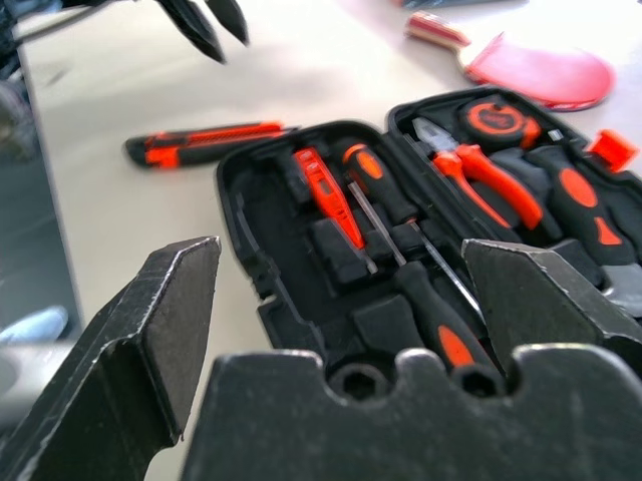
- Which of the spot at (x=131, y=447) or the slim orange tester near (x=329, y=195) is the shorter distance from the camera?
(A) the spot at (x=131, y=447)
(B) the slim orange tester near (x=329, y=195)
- A
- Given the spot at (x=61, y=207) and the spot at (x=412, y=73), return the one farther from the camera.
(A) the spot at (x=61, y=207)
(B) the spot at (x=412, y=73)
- B
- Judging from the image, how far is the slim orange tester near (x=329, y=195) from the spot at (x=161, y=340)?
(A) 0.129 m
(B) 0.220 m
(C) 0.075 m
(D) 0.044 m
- B
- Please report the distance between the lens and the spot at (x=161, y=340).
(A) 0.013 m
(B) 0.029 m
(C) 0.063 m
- C
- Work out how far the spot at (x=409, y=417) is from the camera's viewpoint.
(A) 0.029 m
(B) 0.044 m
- B
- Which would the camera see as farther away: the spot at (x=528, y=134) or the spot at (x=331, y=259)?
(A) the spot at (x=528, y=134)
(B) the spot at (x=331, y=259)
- A
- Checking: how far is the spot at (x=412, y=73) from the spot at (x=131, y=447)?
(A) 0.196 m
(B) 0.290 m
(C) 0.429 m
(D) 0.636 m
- C
